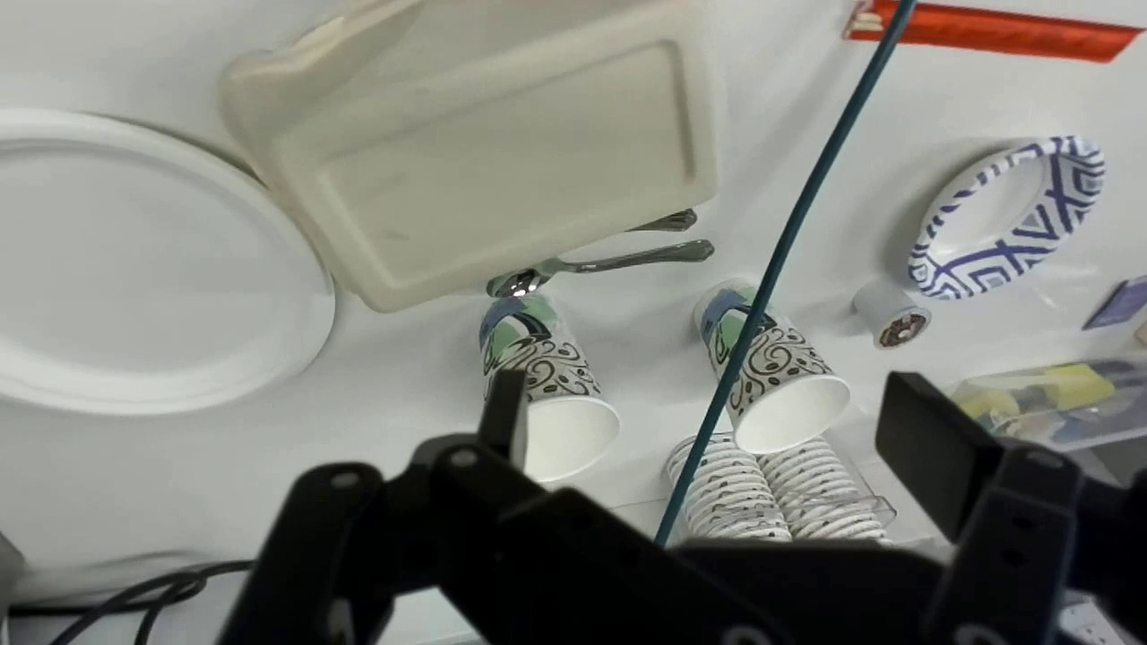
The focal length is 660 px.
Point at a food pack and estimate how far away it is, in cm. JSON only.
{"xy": [510, 170], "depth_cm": 29.8}
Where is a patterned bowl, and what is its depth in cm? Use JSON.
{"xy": [1009, 216], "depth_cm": 53.1}
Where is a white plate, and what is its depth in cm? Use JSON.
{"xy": [152, 269], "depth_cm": 37.1}
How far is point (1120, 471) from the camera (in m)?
0.859
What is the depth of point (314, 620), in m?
0.079
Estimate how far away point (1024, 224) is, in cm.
53.4
